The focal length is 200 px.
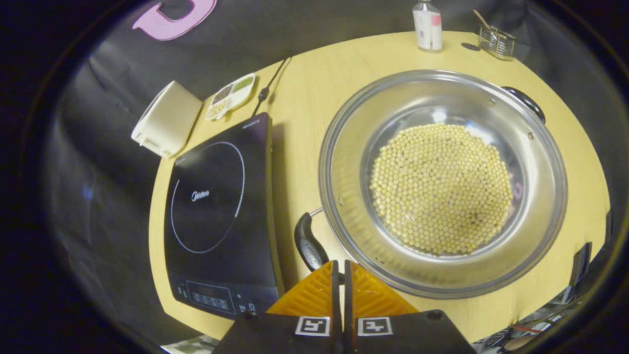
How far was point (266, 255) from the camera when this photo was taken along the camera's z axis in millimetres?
207

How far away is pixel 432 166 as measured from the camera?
0.686 feet

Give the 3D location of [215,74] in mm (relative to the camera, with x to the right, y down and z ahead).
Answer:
(-321, -357, 475)

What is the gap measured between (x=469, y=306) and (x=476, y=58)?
55.9 cm

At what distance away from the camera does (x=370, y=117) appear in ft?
0.737

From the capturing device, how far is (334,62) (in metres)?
0.390

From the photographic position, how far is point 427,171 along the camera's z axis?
21.0cm

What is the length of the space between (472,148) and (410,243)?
16.2 cm

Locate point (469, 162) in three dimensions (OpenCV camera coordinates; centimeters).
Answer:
(19.4, -2.3, 19.0)

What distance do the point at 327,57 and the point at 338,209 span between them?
449 millimetres

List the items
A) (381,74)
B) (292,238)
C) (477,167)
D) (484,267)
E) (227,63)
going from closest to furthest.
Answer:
(484,267)
(477,167)
(292,238)
(381,74)
(227,63)

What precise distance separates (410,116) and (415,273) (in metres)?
0.220

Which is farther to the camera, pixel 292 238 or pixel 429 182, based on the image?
pixel 292 238

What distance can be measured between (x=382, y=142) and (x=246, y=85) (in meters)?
0.421

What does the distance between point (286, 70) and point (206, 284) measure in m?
0.553

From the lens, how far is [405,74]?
0.667 feet

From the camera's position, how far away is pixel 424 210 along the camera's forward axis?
0.197m

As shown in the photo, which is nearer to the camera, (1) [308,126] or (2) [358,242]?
(2) [358,242]

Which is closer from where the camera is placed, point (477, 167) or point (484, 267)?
point (484, 267)

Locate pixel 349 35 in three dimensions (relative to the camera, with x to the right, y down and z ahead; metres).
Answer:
(0.077, -0.462, 0.412)

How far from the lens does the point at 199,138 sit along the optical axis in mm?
455

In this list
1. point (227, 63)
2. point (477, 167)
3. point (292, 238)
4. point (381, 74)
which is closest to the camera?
point (477, 167)

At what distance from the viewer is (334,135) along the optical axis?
0.207 metres
